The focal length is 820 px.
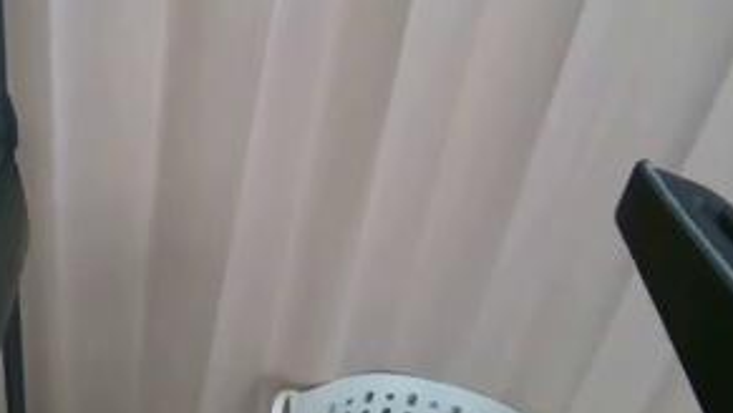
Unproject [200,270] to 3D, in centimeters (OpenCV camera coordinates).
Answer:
(-23.0, 8.9, 111.4)

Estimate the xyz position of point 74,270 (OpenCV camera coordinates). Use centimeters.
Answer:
(-39.4, 8.7, 106.9)

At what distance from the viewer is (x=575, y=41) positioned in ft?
3.176

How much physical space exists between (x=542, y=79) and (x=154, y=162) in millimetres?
499

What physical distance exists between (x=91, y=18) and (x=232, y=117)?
0.646 ft

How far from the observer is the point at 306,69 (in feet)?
3.145

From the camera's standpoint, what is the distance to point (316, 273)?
1154 mm

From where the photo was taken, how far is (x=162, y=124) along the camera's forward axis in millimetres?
1040

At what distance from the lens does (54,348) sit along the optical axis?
3.752ft

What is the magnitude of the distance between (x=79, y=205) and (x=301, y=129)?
301 millimetres

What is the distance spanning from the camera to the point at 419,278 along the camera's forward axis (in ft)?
3.848

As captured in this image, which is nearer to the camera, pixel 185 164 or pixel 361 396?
pixel 185 164

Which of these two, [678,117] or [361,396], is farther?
[361,396]

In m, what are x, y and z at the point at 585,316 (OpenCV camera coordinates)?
(0.311, 0.159, 1.220)

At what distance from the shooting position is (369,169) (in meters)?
1.037

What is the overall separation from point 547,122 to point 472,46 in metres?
0.145

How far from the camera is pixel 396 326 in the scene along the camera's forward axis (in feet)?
4.046

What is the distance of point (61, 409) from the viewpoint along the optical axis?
121.5 cm

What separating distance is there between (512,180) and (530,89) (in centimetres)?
12.9

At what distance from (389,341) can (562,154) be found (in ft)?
1.278

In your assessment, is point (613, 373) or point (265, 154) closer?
point (265, 154)
